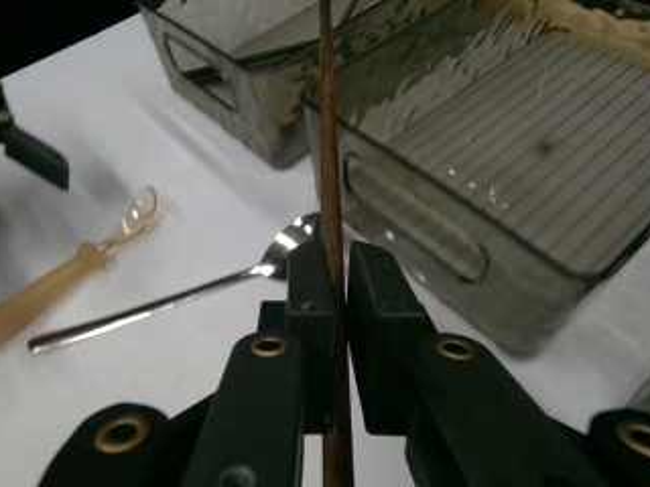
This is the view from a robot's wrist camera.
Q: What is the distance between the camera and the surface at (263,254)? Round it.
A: 10 inches, roughly.
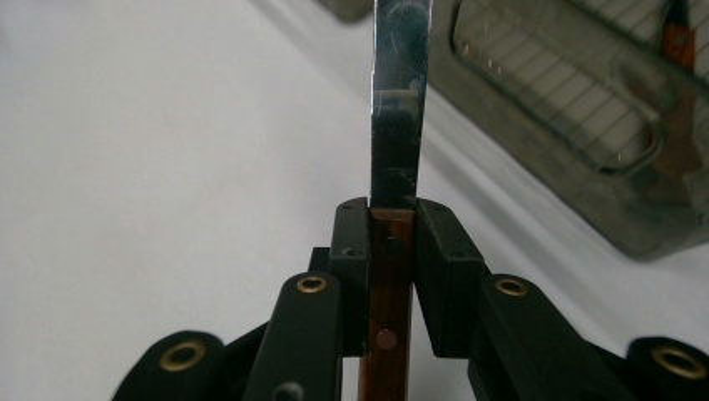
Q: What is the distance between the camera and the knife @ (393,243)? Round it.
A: 4 inches, roughly.
